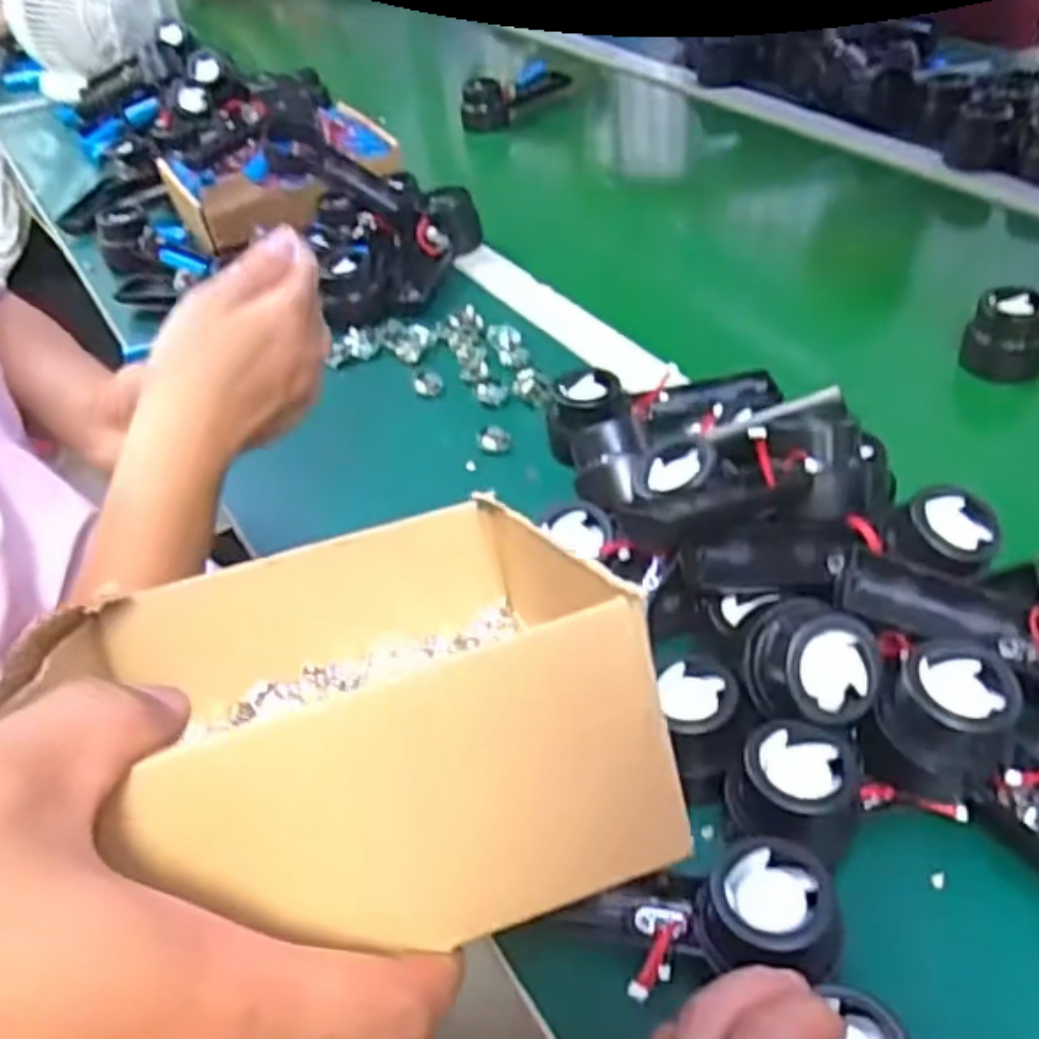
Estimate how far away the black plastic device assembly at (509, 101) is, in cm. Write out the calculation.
Opposite edges: (459, 109), (572, 83)
Real span ≈ 14.3 cm
Apparent span = sqrt((572 - 459)^2 + (109 - 83)^2) = 116 px
Focal length ≈ 990 px
Depth = focal length * real span / apparent span = 990 * 14.3 / 116 = 122.0 cm
